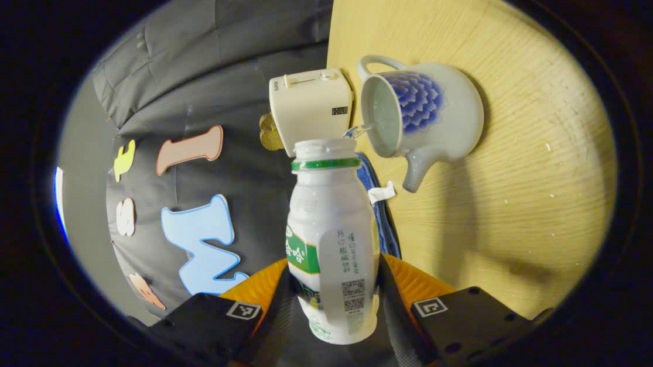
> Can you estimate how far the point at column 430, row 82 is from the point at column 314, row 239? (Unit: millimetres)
About 111 mm.
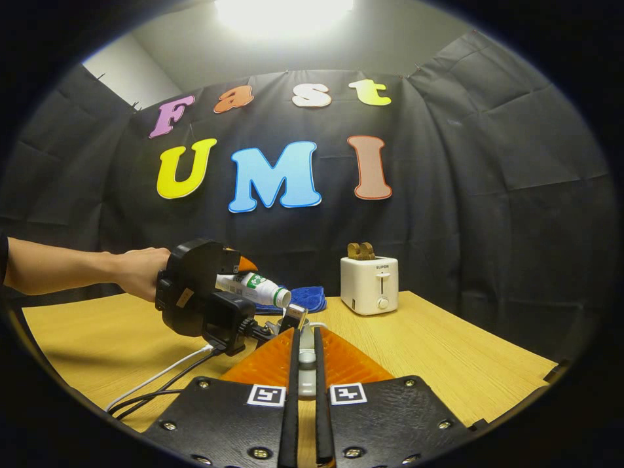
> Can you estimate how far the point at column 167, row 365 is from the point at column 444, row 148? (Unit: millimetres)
About 1184 mm.
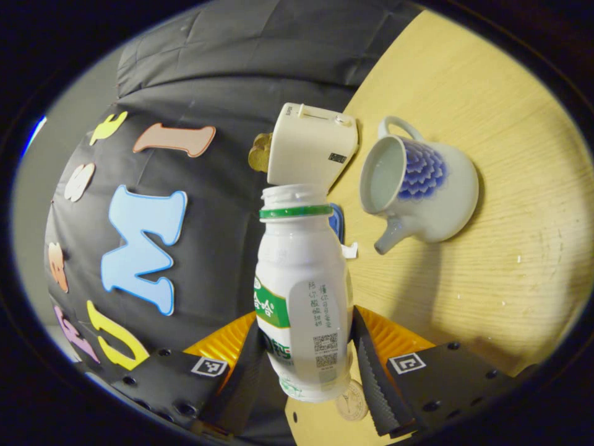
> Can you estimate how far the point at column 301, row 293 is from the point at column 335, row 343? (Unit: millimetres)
About 41 mm.
